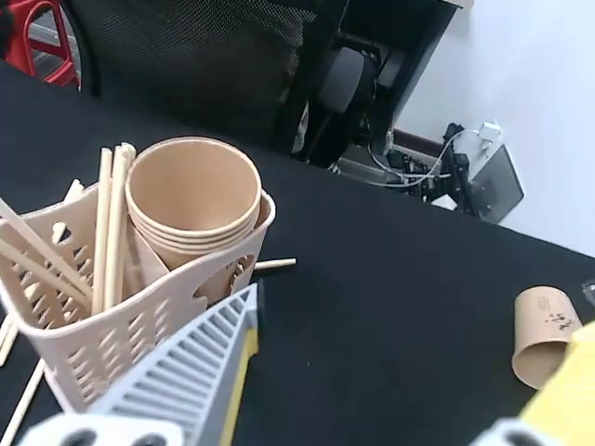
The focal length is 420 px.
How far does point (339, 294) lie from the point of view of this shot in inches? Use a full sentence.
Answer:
The depth of point (339, 294) is 16.9 inches.
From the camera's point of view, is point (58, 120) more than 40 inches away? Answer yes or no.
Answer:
No.
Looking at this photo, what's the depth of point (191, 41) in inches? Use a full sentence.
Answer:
The camera is separated from point (191, 41) by 21.9 inches.
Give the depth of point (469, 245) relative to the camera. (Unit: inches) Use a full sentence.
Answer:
The estimated depth of point (469, 245) from the camera is 20.5 inches.
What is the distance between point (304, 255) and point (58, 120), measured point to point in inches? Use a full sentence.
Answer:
In the real scene, point (304, 255) and point (58, 120) are separated by 12.5 inches, point to point.
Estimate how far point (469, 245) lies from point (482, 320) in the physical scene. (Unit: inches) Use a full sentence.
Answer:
From point (482, 320) to point (469, 245) it is 4.0 inches.
